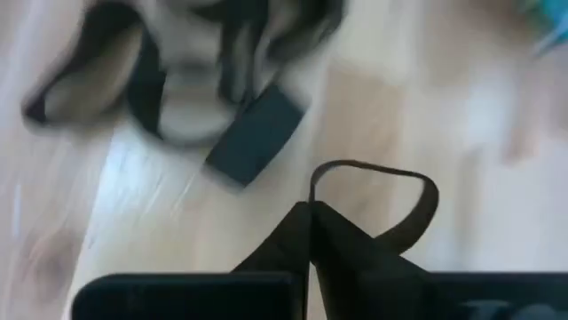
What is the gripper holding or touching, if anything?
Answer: It appears to be holding a thin, dark, looped strap.
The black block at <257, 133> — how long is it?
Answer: The real-world length of the black block at <257, 133> comes to approximately 4.4 cm.
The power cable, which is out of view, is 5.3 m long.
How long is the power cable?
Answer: The power cable is 5.3 m long.
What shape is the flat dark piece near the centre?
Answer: It is rectangular.
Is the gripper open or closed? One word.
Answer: Closed
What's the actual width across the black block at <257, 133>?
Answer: A gripper closing on the black block at <257, 133> needs an opening of about 2.4 cm.
